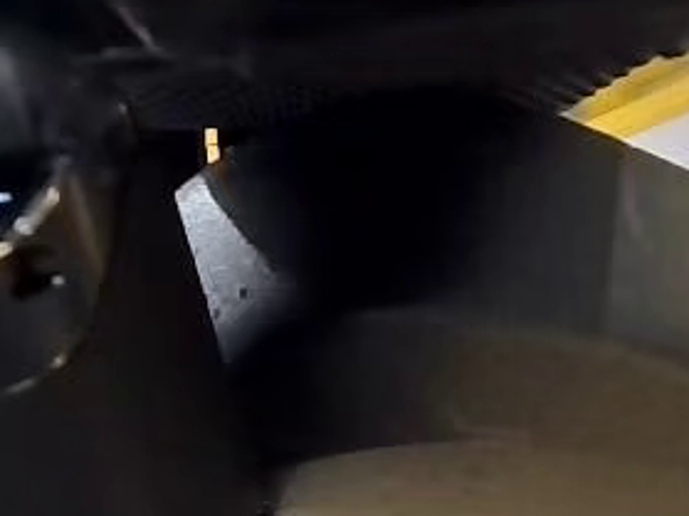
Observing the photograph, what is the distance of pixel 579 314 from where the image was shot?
2.97 inches

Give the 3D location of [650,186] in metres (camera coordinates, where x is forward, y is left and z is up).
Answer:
(0.085, -0.034, 0.008)

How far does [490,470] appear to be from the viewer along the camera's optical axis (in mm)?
80

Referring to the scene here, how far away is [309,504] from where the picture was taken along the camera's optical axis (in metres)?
0.082

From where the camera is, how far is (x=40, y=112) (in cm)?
5.6

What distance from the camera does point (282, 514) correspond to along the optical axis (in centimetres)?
8.3

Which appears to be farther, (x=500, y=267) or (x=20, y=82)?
(x=500, y=267)

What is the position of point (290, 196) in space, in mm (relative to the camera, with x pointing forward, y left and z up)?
(83, 6, 7)

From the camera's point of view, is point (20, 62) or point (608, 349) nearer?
point (20, 62)

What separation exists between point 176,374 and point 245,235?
0.022m

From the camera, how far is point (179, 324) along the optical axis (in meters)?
0.066

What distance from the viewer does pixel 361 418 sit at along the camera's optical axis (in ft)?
0.255

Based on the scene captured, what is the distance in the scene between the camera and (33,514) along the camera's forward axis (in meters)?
0.063

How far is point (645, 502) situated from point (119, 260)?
0.069m

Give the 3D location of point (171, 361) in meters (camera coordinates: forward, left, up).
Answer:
(0.065, 0.015, -0.009)

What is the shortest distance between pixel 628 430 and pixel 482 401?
16 millimetres

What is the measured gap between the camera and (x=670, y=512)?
9.3cm

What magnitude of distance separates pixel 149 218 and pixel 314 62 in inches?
0.76

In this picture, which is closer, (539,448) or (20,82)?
(20,82)
